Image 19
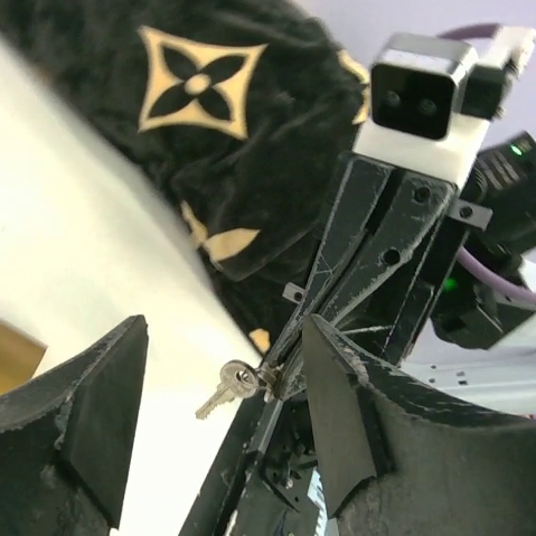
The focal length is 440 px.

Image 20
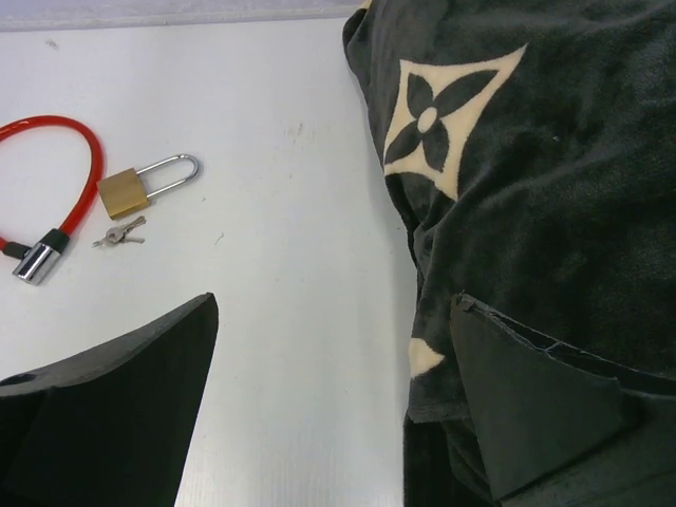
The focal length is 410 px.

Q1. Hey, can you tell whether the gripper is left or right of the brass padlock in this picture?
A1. right

